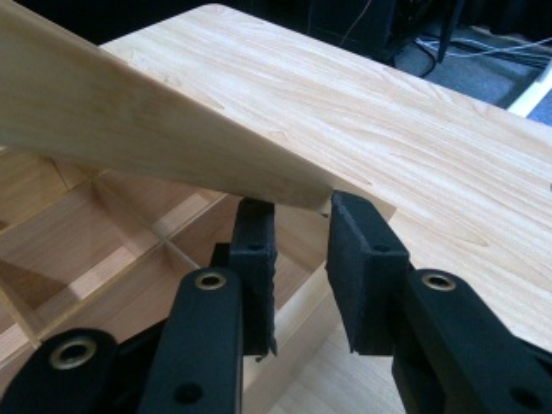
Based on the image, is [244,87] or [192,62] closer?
[244,87]

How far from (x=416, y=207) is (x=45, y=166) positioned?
0.926 feet

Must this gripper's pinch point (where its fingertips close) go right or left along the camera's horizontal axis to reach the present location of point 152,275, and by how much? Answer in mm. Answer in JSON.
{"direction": "left", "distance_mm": 70}

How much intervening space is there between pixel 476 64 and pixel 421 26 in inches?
11.78

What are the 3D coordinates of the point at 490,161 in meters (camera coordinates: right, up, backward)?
(0.194, 0.041, -0.344)

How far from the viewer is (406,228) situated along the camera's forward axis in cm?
29.1

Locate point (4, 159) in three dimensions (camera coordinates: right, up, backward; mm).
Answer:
(-177, 31, -238)

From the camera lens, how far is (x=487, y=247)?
0.280 metres

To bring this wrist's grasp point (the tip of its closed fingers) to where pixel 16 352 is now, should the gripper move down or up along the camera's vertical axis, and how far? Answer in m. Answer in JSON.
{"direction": "down", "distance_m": 0.054}

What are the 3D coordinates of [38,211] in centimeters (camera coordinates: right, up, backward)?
(-13.0, -0.2, -20.0)

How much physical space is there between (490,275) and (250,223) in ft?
0.783

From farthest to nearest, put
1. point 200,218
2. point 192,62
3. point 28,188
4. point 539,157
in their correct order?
point 192,62 → point 539,157 → point 28,188 → point 200,218

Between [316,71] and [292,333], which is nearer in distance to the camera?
[292,333]

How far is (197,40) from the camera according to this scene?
50.3 centimetres

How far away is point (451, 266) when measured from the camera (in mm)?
268

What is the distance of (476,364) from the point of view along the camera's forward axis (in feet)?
0.169

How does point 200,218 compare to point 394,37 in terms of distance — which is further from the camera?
point 394,37

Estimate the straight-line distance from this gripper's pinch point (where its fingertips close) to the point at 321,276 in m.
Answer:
0.070

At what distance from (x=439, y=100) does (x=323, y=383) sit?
0.327m

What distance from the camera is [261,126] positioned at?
1.229 feet

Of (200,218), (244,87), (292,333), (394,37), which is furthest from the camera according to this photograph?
(394,37)

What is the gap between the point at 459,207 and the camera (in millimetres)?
306

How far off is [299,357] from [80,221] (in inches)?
5.96

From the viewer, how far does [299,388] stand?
0.213m

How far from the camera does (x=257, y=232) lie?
0.083m

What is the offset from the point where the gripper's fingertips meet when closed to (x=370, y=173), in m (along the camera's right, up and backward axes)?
(0.077, 0.036, -0.220)
